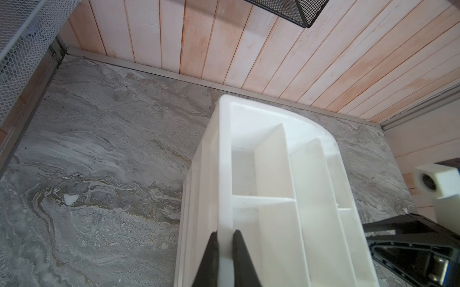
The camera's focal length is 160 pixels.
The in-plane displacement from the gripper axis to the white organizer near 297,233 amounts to 5.8 centimetres to the right and 2.9 centimetres down.
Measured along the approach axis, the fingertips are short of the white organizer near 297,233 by 2.4 centimetres.
